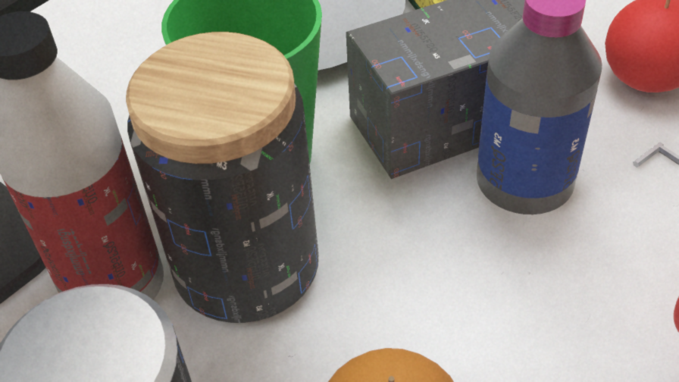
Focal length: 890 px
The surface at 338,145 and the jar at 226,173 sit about 0.188 metres from each other.
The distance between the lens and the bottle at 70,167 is 0.401 metres.
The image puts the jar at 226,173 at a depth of 0.394 metres.
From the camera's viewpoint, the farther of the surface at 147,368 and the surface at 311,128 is the surface at 311,128.
